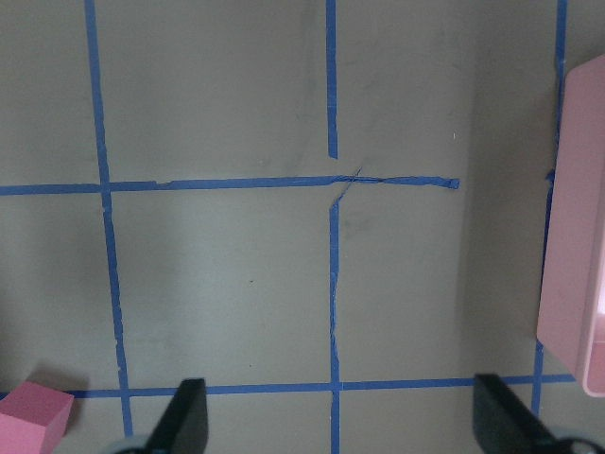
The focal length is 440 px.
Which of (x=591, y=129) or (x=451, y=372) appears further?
(x=451, y=372)

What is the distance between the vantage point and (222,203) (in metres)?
0.47

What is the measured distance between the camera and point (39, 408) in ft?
1.52

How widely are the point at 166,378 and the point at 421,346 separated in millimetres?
293

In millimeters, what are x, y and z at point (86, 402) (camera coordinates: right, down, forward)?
(-250, 201, 504)

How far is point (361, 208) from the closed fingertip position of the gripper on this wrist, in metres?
0.33

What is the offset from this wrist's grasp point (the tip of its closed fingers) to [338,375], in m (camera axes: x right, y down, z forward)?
(0.028, 0.112, 0.344)

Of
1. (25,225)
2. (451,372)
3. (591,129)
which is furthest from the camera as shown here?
(451,372)

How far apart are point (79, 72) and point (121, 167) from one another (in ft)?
0.34

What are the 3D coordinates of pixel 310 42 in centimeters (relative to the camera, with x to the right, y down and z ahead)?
(0.7, -19.0, 44.6)

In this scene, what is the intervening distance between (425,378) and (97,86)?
479 millimetres

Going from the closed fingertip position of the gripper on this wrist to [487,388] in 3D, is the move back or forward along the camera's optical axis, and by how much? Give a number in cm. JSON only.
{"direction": "back", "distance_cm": 2.6}

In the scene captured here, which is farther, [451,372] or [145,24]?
[451,372]

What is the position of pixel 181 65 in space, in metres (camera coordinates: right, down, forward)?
(-0.125, -0.166, 0.448)

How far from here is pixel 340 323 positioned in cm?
49.5

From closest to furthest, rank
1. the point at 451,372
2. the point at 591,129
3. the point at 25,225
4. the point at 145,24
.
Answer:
1. the point at 591,129
2. the point at 145,24
3. the point at 25,225
4. the point at 451,372

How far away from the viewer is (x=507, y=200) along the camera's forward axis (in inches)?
18.75

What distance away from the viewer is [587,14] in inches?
17.59

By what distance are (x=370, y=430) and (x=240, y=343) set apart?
18.5 cm

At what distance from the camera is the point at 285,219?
47.5 cm

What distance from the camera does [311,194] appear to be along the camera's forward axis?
47.1 cm

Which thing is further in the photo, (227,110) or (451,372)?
(451,372)

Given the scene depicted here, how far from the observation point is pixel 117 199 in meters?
0.47

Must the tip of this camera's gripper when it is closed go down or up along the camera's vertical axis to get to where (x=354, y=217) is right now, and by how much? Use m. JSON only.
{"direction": "up", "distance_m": 0.070}

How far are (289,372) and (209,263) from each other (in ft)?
0.51

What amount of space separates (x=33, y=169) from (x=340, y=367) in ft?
1.30

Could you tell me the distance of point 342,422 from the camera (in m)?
0.51
